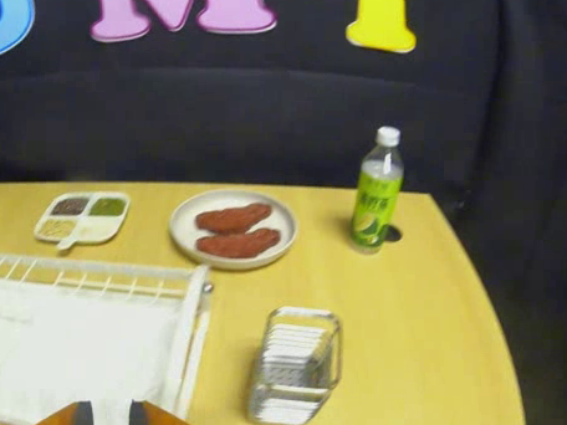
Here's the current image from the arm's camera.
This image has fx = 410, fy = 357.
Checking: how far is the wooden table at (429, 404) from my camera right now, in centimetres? 41 cm
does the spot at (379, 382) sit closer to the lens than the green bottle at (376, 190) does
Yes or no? yes
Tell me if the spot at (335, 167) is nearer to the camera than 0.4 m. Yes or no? no
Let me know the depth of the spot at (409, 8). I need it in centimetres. 75 cm
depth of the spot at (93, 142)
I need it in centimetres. 79 cm
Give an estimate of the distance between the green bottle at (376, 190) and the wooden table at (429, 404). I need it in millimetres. 326 mm
